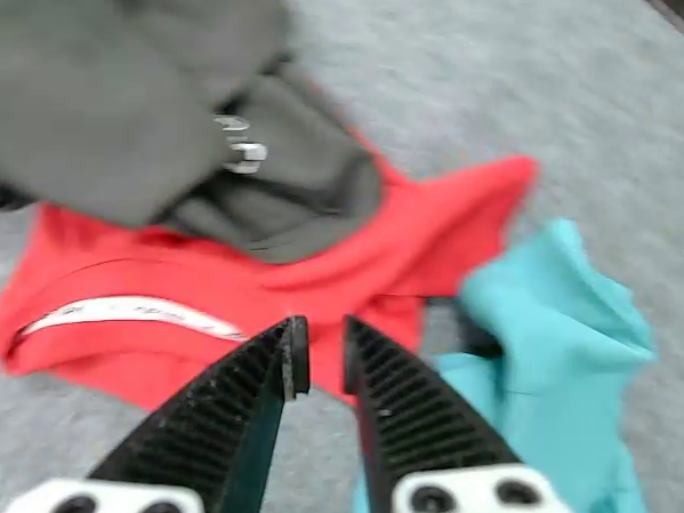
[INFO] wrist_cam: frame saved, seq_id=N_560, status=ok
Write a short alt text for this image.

A two-fingered gripper above crumpled, colourful fabric on a grey surface.

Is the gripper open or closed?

The gripper is open, with a gap between its fingertips.

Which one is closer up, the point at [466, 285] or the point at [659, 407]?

The point at [466, 285]

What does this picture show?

A gripper with two black ridged fingers is held over a grey surface where red, dark grey and turquoise fabric items lie in a loose pile.

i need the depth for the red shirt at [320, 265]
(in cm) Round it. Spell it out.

Twenty-five centimetres

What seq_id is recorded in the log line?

N_560

